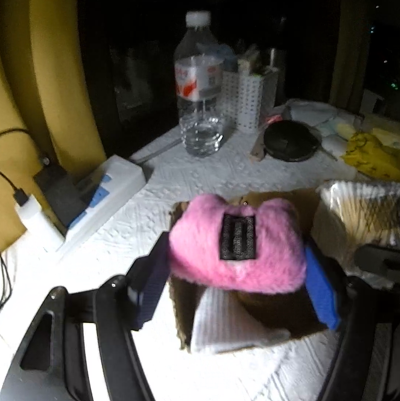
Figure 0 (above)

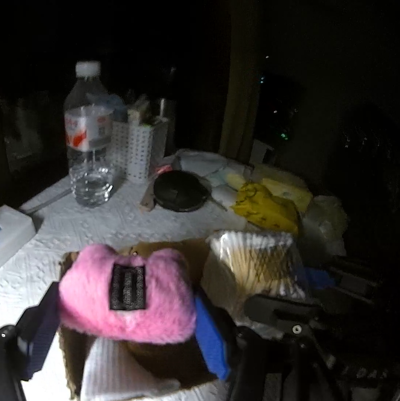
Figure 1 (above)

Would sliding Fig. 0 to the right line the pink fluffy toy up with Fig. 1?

no

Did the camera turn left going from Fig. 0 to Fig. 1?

no

